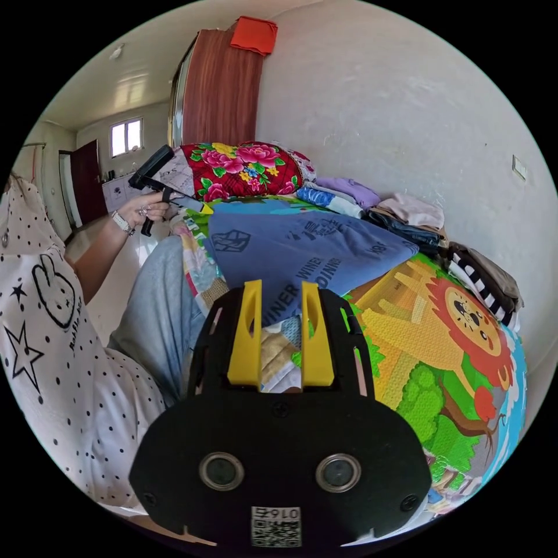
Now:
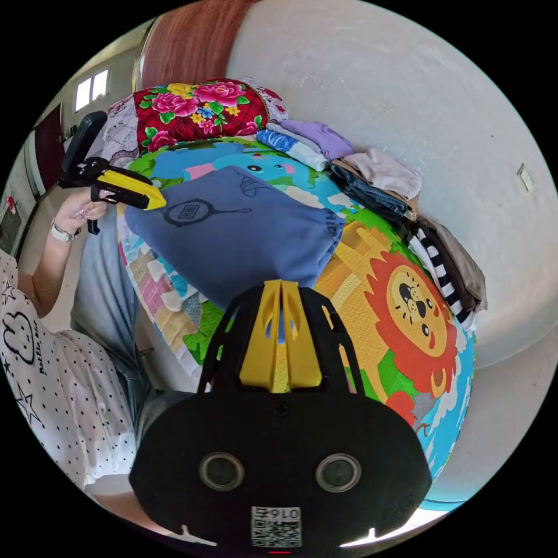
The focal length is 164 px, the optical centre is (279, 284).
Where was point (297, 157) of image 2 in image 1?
[337, 209]
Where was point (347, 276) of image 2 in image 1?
[415, 298]
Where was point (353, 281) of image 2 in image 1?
[421, 301]
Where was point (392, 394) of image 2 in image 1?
[476, 389]
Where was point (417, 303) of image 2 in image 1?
[470, 315]
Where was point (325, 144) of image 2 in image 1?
[358, 195]
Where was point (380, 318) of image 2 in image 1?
[450, 328]
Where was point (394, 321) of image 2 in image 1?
[460, 329]
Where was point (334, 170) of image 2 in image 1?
[372, 216]
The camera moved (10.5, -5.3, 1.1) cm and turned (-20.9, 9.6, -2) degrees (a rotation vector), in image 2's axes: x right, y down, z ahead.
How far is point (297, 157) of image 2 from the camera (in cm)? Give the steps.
Same point in image 1: (337, 209)
Lens distortion: too large to triangulate
Depth ~ 53.7 cm
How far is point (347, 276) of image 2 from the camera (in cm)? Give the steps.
Same point in image 1: (415, 298)
Lens distortion: too large to triangulate
Depth ~ 29.4 cm
